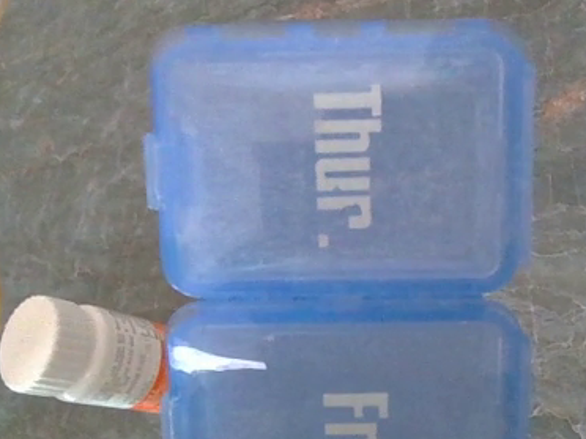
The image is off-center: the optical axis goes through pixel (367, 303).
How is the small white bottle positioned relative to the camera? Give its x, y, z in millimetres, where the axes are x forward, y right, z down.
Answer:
[251, -122, 20]
